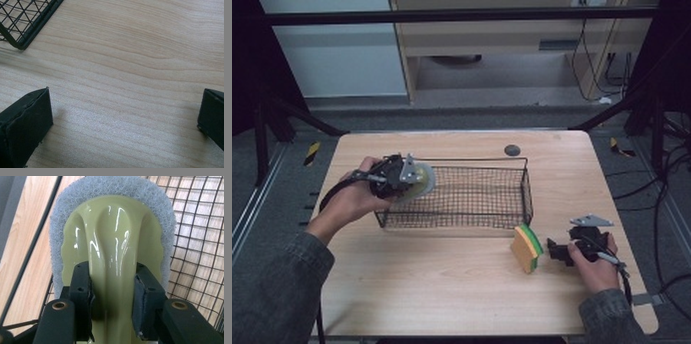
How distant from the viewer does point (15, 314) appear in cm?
30.0

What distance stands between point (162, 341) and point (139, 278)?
2.8cm

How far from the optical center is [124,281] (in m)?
0.087

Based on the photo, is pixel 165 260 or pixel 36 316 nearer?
pixel 165 260

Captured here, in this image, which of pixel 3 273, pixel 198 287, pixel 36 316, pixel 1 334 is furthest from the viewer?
pixel 3 273

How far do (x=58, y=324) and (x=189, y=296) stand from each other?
0.170m

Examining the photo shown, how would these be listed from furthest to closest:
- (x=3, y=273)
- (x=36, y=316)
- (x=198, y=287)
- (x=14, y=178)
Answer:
1. (x=14, y=178)
2. (x=3, y=273)
3. (x=36, y=316)
4. (x=198, y=287)

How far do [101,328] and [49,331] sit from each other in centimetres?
3.8

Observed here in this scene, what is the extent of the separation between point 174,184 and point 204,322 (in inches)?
7.72

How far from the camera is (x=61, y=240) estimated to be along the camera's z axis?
109 millimetres

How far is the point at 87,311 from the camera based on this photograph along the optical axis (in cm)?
7.5

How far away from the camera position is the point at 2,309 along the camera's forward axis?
12.31 inches

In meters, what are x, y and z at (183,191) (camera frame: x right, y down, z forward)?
(0.079, -0.076, 0.218)

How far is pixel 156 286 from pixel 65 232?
0.056 metres

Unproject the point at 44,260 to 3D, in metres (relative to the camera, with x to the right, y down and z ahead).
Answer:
(-0.111, 0.000, 0.290)

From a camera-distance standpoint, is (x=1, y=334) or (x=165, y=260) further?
(x=165, y=260)

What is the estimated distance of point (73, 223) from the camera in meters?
0.098

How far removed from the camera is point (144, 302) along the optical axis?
0.259 feet

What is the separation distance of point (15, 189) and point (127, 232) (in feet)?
4.917

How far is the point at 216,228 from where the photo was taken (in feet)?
0.652

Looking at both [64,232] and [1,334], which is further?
[64,232]

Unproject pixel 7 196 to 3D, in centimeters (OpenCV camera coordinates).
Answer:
(-79.3, -48.5, 132.7)

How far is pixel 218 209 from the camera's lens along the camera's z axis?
7.90 inches
